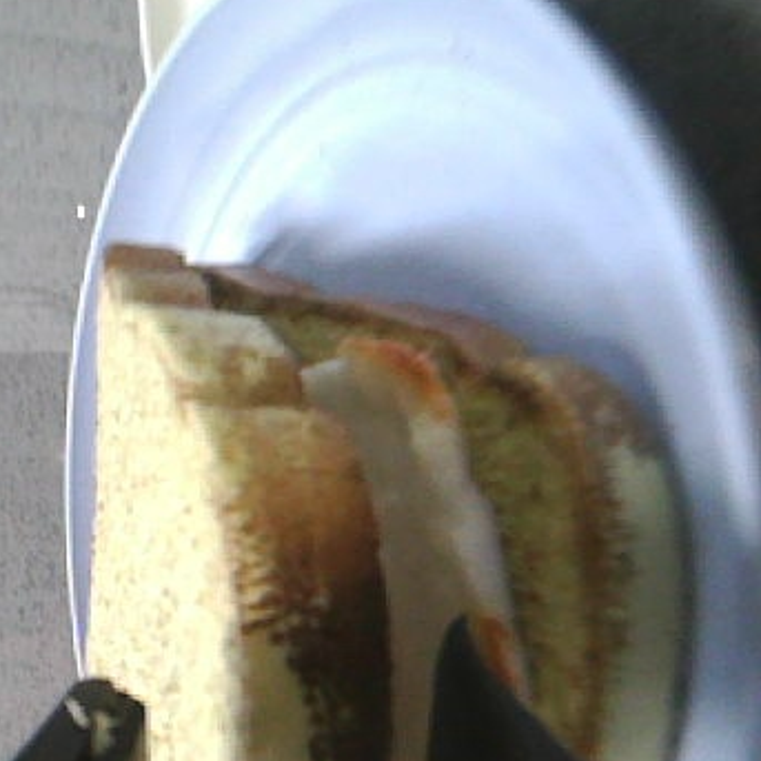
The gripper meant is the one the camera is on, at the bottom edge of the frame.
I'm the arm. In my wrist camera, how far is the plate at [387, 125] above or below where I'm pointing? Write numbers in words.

six centimetres up

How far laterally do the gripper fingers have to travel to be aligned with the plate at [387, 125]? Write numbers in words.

two centimetres to the right

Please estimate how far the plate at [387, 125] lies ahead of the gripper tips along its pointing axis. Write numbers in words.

twelve centimetres

